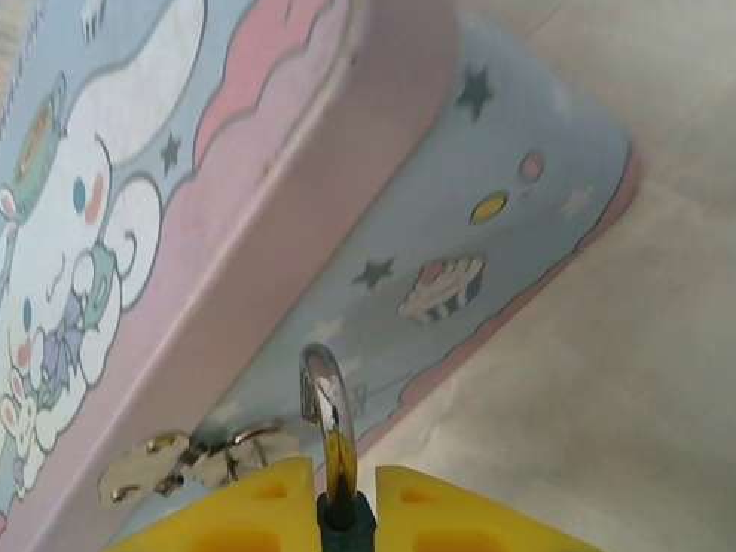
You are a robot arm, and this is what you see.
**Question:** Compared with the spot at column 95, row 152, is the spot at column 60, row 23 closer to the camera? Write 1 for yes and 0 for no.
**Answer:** 0

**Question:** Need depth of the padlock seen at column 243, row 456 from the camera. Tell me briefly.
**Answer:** It's 110 mm away.

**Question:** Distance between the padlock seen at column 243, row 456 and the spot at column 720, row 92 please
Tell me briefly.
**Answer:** My estimate is 107 mm.

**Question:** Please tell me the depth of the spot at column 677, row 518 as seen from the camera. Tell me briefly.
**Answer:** 99 mm.

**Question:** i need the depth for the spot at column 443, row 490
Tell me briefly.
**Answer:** Maybe 80 mm.

